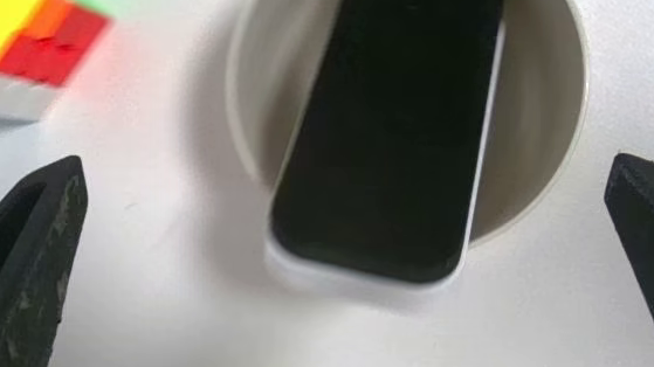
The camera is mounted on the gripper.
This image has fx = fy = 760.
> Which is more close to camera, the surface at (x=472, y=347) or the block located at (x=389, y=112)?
the block located at (x=389, y=112)
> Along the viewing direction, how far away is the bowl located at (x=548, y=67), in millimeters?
253 millimeters
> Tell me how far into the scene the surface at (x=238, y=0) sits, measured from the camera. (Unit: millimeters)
307 millimeters
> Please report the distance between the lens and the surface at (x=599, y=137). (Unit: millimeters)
286 millimeters
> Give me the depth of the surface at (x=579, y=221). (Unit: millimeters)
288 millimeters
